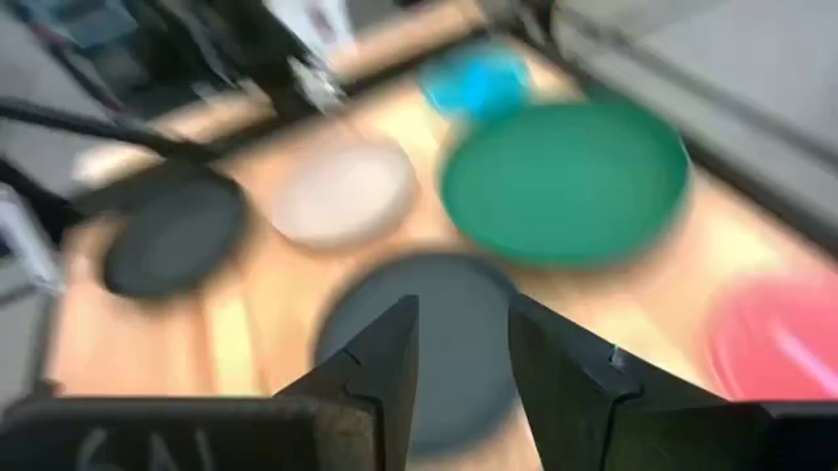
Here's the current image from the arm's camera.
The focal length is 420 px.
The camera's distance to the black plate at pixel (466, 393) comes out to 34 centimeters.
The horizontal and vertical correction to target the black plate at pixel (466, 393) is 3 centimeters right and 18 centimeters down.
